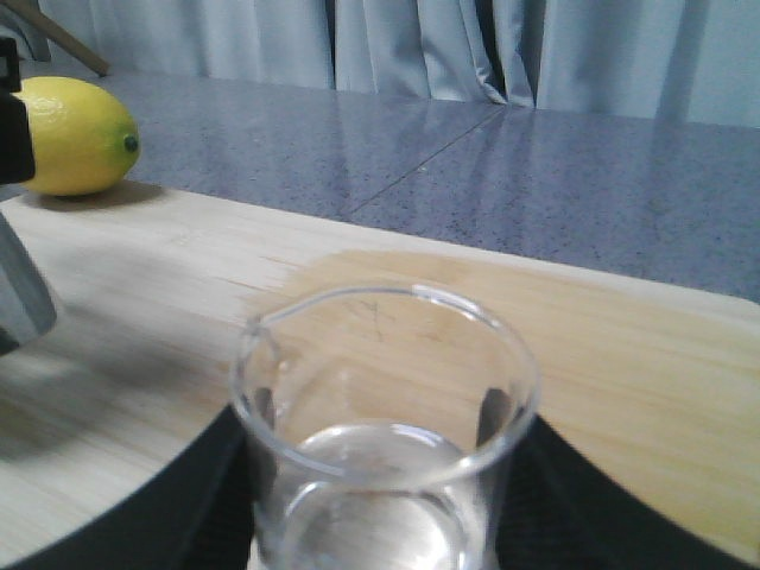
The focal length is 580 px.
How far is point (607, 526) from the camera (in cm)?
7.1
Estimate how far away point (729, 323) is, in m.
0.20
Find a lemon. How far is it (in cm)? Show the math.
Pixel: (86, 141)
Edges: (75, 80), (84, 192)
Size in the image = sqrt((84 - 75)**2 + (192 - 80)**2) = 112 px
Actual size ~ 5.8 cm
Depth = focal length * actual size / size in the image = 580 * 5.8 / 112 = 30.0 cm
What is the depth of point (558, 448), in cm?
9.1
